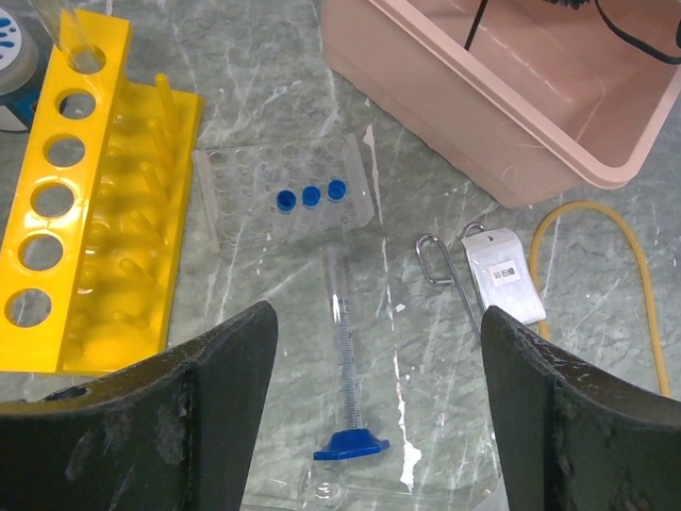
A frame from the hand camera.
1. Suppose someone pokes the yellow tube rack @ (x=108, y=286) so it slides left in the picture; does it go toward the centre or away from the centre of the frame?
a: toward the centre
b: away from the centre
b
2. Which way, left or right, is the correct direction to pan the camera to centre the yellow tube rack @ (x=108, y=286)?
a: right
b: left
b
